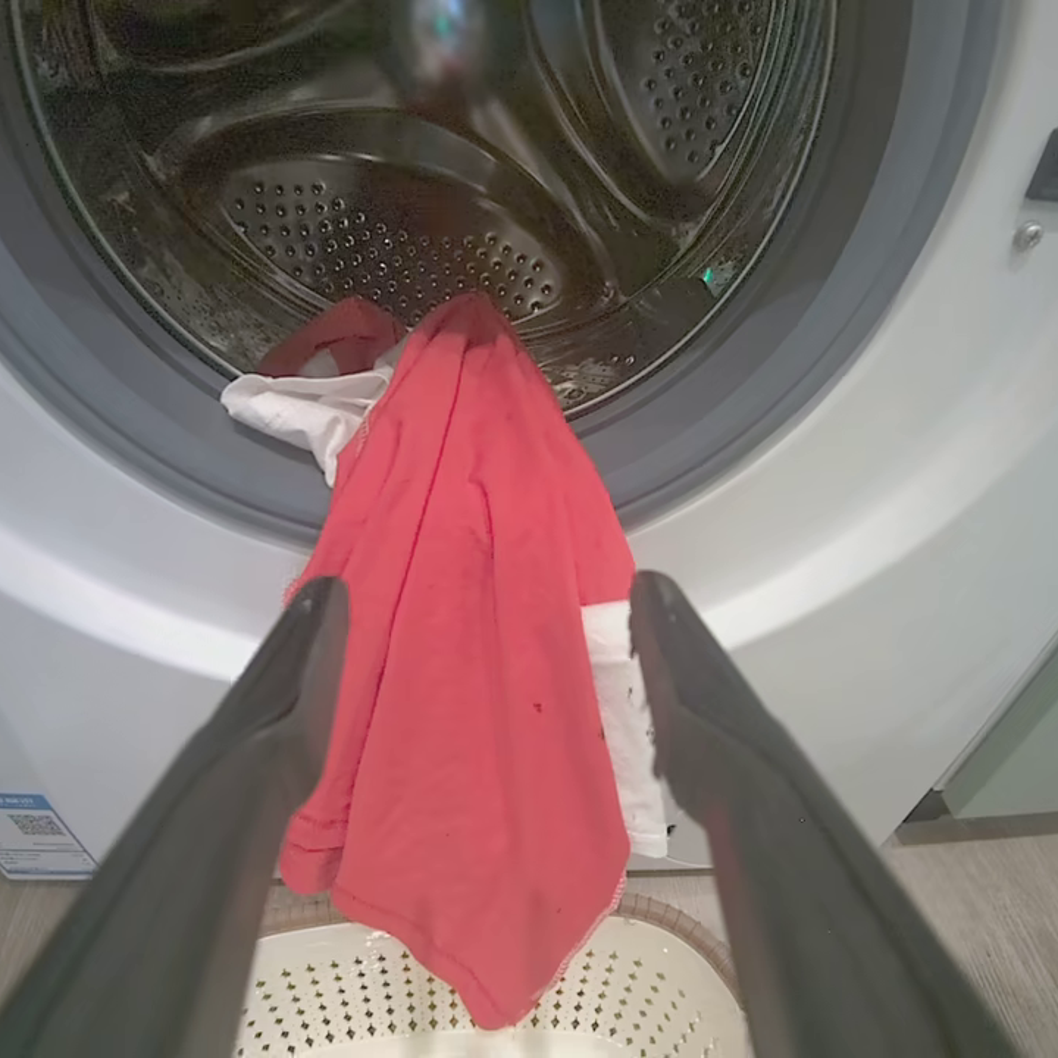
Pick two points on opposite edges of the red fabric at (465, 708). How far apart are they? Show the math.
True size ≈ 31.1 cm
Edges: (444, 978), (497, 312)
Size in pixels = √((497 − 444)² + (978 − 312)²) = 668 px
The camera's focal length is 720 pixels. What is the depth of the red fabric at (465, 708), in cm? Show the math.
Distance from the camera = focal length × true size / size in pixels = 720 × 31.1 / 668 = 33.5 cm
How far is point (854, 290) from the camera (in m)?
0.24
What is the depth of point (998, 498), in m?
0.28
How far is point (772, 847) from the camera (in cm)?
6.4
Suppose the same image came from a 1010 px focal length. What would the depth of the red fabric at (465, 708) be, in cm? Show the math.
Distance from the camera = focal length × true size / size in pixels = 1010 × 31.1 / 668 = 47.0 cm
